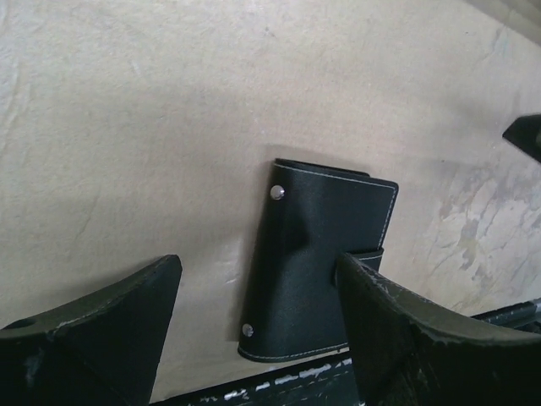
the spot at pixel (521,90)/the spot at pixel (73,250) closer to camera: The spot at pixel (73,250).
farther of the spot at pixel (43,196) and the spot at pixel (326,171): The spot at pixel (326,171).
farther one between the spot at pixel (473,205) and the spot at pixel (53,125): The spot at pixel (473,205).
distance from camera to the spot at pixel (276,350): 6.9 inches.
